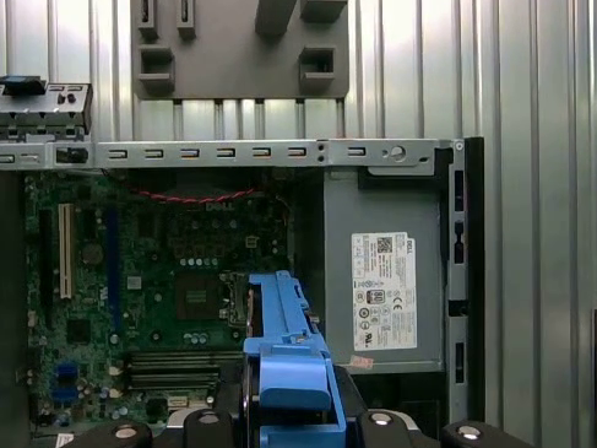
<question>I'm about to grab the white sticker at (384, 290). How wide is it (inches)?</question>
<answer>Around 1.7 in across.</answer>
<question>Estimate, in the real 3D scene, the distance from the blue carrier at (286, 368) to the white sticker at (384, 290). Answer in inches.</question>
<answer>About 8.4 in.</answer>
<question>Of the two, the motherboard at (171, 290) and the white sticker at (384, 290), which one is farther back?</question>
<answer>It would be the motherboard.</answer>
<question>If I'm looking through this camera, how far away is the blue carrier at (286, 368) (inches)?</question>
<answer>It's roughly 4.8 in from the lens.</answer>
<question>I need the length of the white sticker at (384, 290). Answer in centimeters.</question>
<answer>Maybe 7.7 cm.</answer>
